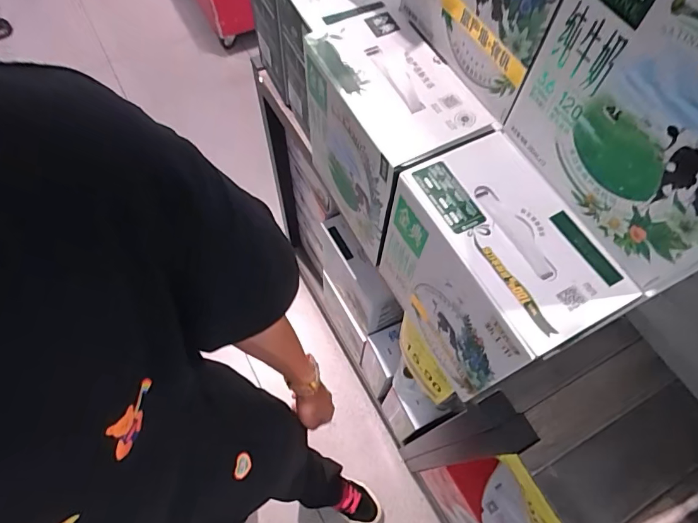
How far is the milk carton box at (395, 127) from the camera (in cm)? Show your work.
Opposite edges: (386, 10), (375, 264)
Actual size ≈ 35.2 cm
Size in pixels = √((386 - 375)² + (264 - 10)²) = 254 px
Focal length ≈ 430 px
Depth = focal length × actual size / size in pixels = 430 × 35.2 / 254 = 59.6 cm
